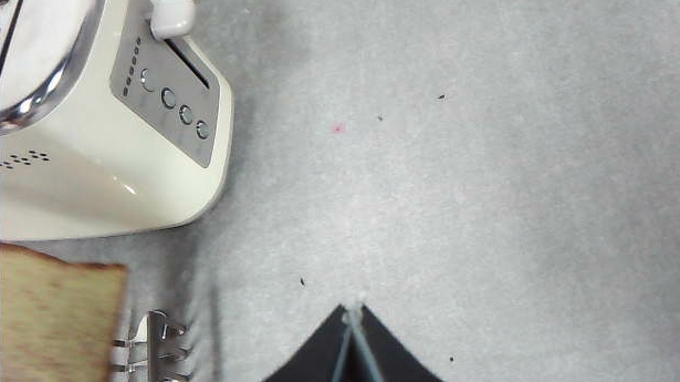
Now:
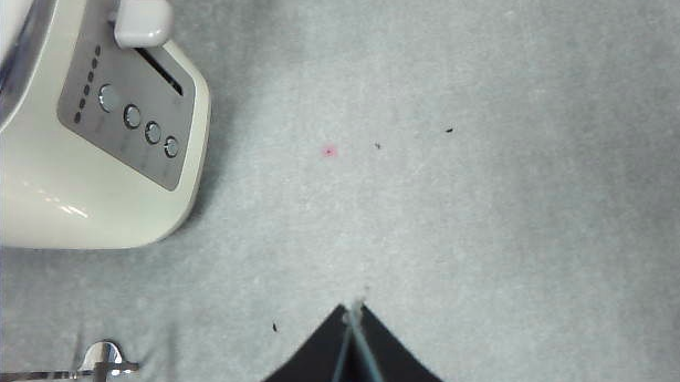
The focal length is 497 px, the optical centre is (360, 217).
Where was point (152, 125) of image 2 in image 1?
[185, 108]
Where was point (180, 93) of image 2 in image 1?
[207, 86]
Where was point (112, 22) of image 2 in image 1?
[148, 20]
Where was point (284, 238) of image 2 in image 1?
[305, 205]
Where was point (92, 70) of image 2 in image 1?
[135, 55]
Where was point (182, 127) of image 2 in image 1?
[211, 114]
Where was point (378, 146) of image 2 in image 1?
[380, 118]
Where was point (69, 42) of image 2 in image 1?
[116, 32]
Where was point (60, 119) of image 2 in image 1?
[112, 90]
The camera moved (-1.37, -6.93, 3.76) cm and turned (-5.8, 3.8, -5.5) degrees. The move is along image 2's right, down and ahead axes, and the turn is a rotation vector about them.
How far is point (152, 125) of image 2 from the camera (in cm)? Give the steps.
Match in image 1: (185, 108)
Lens distortion: small
With the camera's turn undone = (185, 108) rotated by (5.8, -3.8, 5.5) degrees = (156, 31)
Shift in y = 31 − 125 = -94 px
Pixels from centre = 31 − 217 = -186 px
Depth = (focal length × move down − pixels from centre × move ahead) / shift = (497 × (-6.93) − (-186) × 3.76) / (-94) = (-3444.21 − (-699.36)) / (-94) = -2744.85 / (-94) = 29.2 cm
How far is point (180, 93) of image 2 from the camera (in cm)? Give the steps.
Match in image 1: (207, 86)
Lens distortion: small
With the camera's turn undone = (207, 86) rotated by (5.8, -3.8, 5.5) degrees = (181, 10)
Shift in y = 10 − 93 = -83 px
Pixels from centre = 10 − 217 = -207 px
Depth = (focal length × move down − pixels from centre × move ahead) / shift = (497 × (-6.93) − (-207) × 3.76) / (-83) = (-3444.21 − (-778.32)) / (-83) = -2665.89 / (-83) = 32.1 cm
